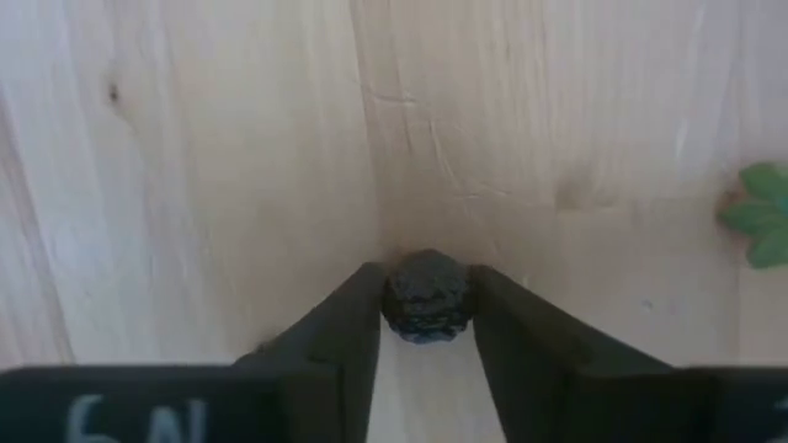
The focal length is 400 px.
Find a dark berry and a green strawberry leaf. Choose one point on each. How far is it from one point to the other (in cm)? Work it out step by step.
Dark berry: pixel (426, 295), depth ≈ 9.1 cm
Green strawberry leaf: pixel (762, 215), depth ≈ 9.4 cm
Gap in the image plane ≈ 8.3 cm
Depth gap = 9.4 - 9.1 = 0.3 cm
Total distance = √(gap in the image plane² + depth gap²) = √(8.3² + 0.3²) = 8.3 cm
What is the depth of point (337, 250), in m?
0.10
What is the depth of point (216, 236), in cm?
9.9
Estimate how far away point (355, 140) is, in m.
0.09
